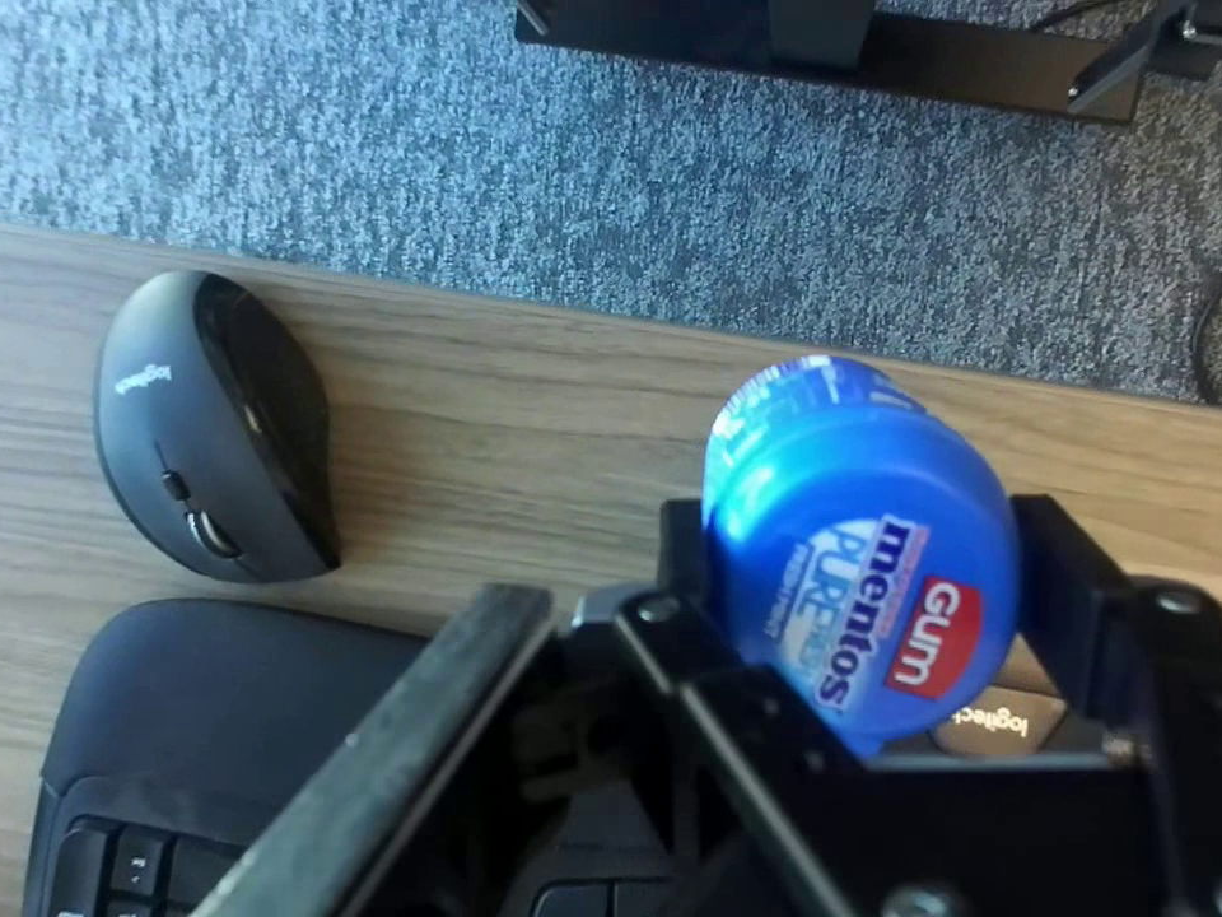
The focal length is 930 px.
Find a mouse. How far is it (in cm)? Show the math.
Pixel: (210, 392)
Endpoints: (200, 272), (223, 579)
Size in the image = √((223 - 200)² + (579 - 272)²) = 308 px
Real size ≈ 9.9 cm
Depth = focal length × real size / size in the image = 930 × 9.9 / 308 = 29.9 cm
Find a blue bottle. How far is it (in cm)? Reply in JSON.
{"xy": [856, 511], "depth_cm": 14.3}
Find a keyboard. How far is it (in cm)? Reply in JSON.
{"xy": [136, 870], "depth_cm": 30.5}
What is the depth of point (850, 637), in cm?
15.0
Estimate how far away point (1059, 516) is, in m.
0.153
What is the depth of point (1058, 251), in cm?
98.1
